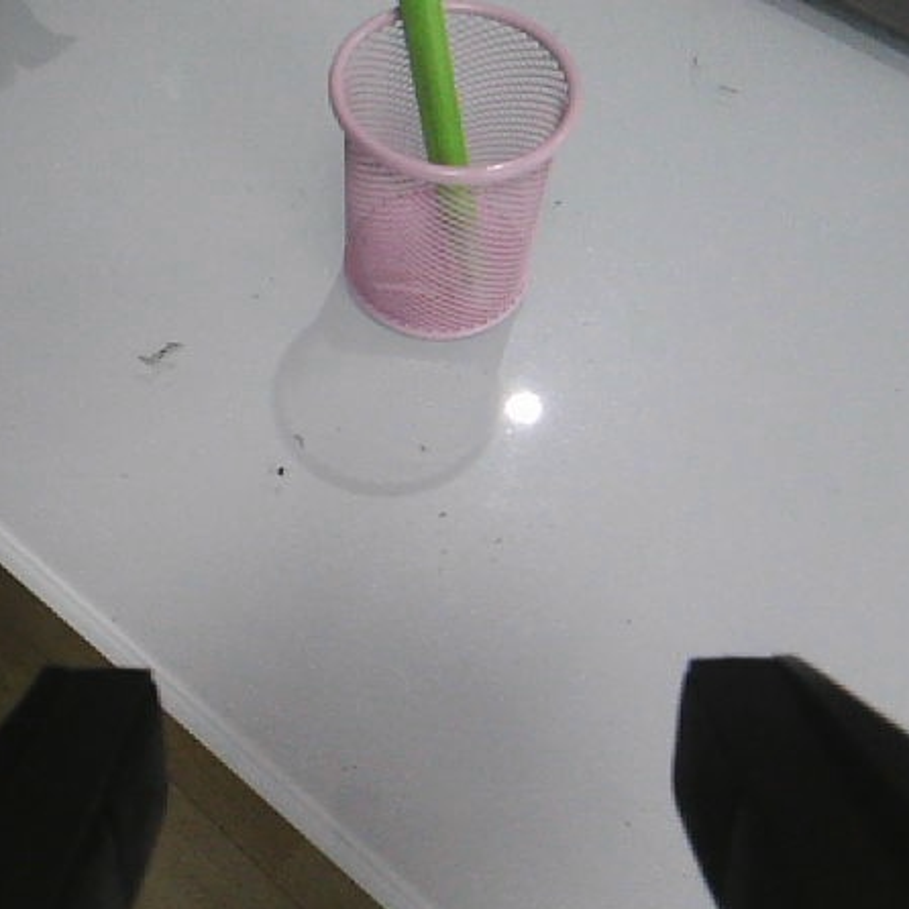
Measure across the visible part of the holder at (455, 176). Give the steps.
Physical span ≈ 7.2 cm
Edges: (345, 170), (549, 170)
Span in pixels = 549 - 345 = 204 px
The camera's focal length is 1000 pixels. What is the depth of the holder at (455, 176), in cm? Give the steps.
Distance = focal length * physical span / span in pixels = 1000 * 7.2 / 204 = 35.3 cm
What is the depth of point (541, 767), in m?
0.343
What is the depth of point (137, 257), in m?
0.438
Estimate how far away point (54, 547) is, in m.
0.374
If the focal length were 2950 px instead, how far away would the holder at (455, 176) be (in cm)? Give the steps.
Distance = focal length * physical span / span in pixels = 2950 * 7.2 / 204 = 104.1 cm
